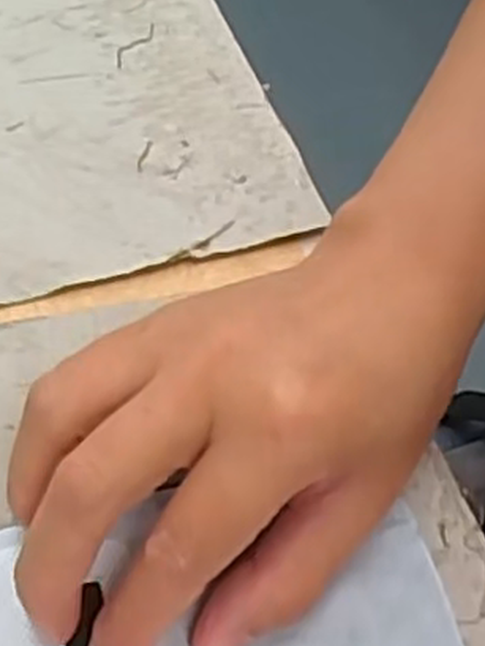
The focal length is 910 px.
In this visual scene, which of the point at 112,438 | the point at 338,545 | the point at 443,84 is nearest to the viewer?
the point at 112,438

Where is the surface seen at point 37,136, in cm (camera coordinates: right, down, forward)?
(-7.5, -6.8, 32.2)

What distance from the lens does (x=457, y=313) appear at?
26.3 centimetres

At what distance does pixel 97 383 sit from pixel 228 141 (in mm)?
139

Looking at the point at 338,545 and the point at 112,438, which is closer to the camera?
the point at 112,438

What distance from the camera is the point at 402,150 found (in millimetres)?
288

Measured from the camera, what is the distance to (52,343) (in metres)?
0.285

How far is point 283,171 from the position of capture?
32.9 cm

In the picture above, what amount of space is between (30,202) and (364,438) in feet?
0.467

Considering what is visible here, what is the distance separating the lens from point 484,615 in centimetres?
26.3

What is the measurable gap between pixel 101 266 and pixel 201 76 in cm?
9.9

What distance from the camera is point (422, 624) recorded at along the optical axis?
0.851ft

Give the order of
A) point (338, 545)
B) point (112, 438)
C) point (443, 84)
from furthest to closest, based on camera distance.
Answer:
point (443, 84) > point (338, 545) > point (112, 438)

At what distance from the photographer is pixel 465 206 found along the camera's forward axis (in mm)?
272

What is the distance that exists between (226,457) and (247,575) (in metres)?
0.037

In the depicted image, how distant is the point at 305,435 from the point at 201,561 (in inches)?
1.49

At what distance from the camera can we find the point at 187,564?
0.220 m

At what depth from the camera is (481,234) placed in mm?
272

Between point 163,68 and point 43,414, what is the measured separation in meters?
0.178

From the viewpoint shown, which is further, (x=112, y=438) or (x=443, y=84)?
(x=443, y=84)

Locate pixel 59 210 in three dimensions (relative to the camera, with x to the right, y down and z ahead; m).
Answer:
(-0.063, -0.039, 0.307)

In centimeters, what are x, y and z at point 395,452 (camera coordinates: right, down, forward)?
(3.8, 3.2, 24.3)
